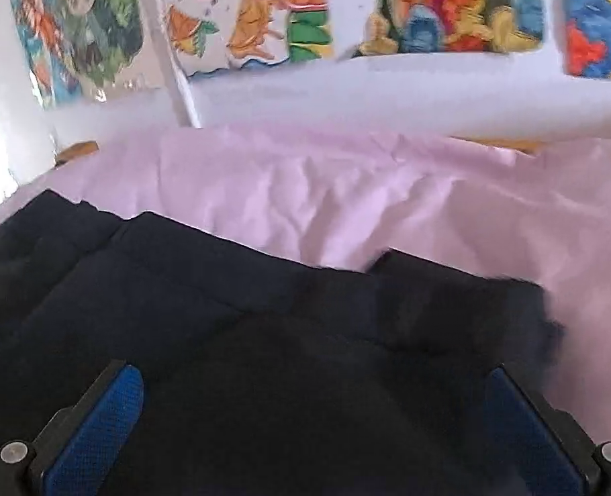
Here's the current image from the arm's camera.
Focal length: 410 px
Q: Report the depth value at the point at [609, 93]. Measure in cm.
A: The point at [609, 93] sits 33.4cm from the camera.
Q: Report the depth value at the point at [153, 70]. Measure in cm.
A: The point at [153, 70] sits 60.4cm from the camera.
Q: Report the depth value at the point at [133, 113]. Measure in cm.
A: The point at [133, 113] sits 68.2cm from the camera.
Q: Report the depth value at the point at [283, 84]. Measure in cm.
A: The point at [283, 84] sits 52.1cm from the camera.
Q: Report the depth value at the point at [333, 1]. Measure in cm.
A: The point at [333, 1] sits 42.6cm from the camera.
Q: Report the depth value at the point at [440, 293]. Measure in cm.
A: The point at [440, 293] sits 20.8cm from the camera.
